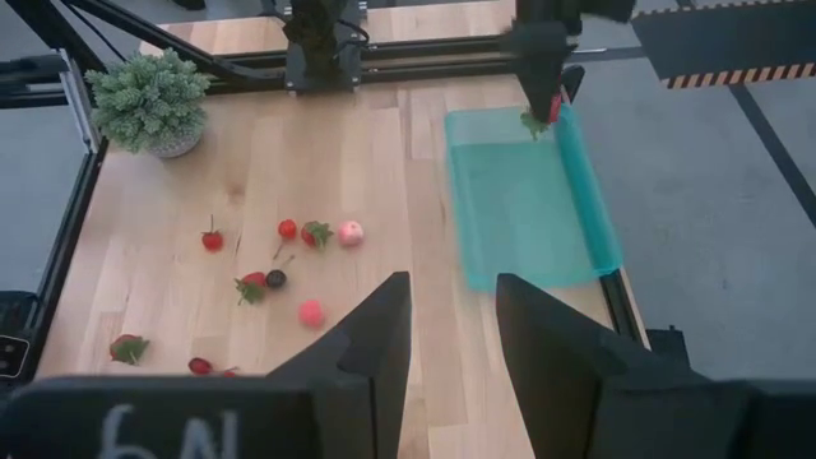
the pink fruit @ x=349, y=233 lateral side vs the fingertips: left
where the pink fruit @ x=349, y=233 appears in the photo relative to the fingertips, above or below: above
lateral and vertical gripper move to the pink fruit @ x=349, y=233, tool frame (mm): left 86, then down 143
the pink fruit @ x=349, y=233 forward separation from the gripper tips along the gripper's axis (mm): 416
